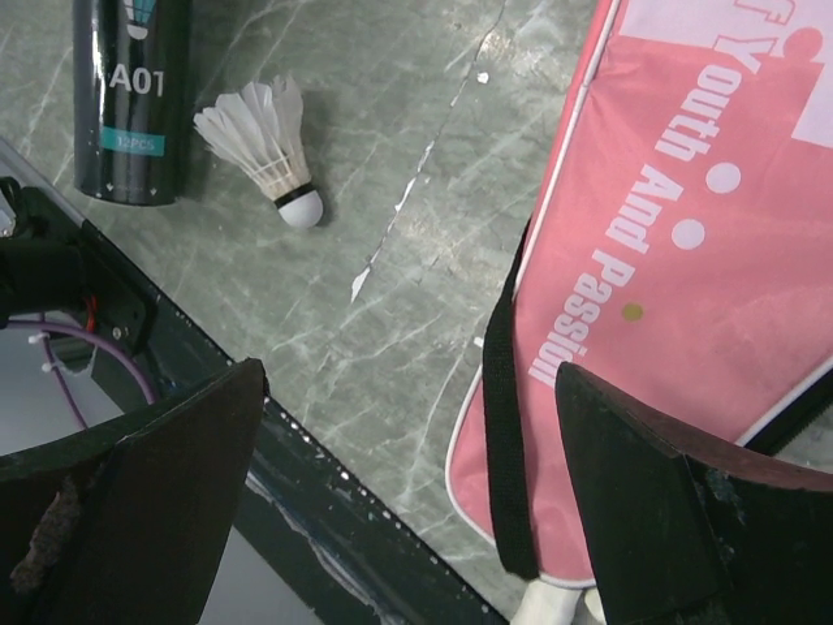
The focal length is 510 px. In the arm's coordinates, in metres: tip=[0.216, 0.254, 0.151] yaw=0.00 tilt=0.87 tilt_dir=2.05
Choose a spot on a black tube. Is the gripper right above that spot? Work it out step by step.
Black tube: at (132, 42)
Going straight down, the gripper lands at: (525, 324)
Offset right in the image ≈ -0.243 m
Offset up in the image ≈ 0.160 m
Image right, in the arm's axes = (cos(yaw), sin(yaw)) = (cos(0.00), sin(0.00)) = (1.000, 0.000)
Image up, in the arm's axes = (-sin(yaw), cos(yaw)) = (0.000, 1.000)
Move = offset right * image right + offset up * image up = -0.243 * (1.000, 0.000) + 0.160 * (0.000, 1.000) = (-0.243, 0.160) m
New position = tip + move = (0.216, 0.254) + (-0.243, 0.160) = (-0.027, 0.414) m
Distance to move = sqrt((-0.243)^2 + 0.160^2) = 0.291 m
Lined up (within 0.02 m)? 0.291 >= 0.02, so no
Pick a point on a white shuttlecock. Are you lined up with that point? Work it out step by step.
White shuttlecock: at (250, 129)
Going straight down, the gripper lands at: (525, 324)
Offset right in the image ≈ -0.156 m
Offset up in the image ≈ 0.102 m
Image right, in the arm's axes = (cos(yaw), sin(yaw)) = (cos(0.00), sin(0.00)) = (1.000, 0.000)
Image up, in the arm's axes = (-sin(yaw), cos(yaw)) = (0.000, 1.000)
Move = offset right * image right + offset up * image up = -0.156 * (1.000, 0.000) + 0.102 * (0.000, 1.000) = (-0.156, 0.102) m
New position = tip + move = (0.216, 0.254) + (-0.156, 0.102) = (0.060, 0.356) m
Distance to move = sqrt((-0.156)^2 + 0.102^2) = 0.186 m
Lined up (within 0.02 m)? 0.186 >= 0.02, so no
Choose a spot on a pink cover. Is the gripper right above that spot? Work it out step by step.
Pink cover: at (674, 272)
Going straight down, the gripper lands at: (525, 324)
Offset right in the image ≈ 0.063 m
Offset up in the image ≈ 0.027 m
Image right, in the arm's axes = (cos(yaw), sin(yaw)) = (cos(0.00), sin(0.00)) = (1.000, 0.000)
Image up, in the arm's axes = (-sin(yaw), cos(yaw)) = (0.000, 1.000)
Move = offset right * image right + offset up * image up = 0.063 * (1.000, 0.000) + 0.027 * (0.000, 1.000) = (0.063, 0.027) m
New position = tip + move = (0.216, 0.254) + (0.063, 0.027) = (0.279, 0.281) m
Distance to move = sqrt(0.063^2 + 0.027^2) = 0.069 m
Lined up (within 0.02 m)? 0.069 >= 0.02, so no
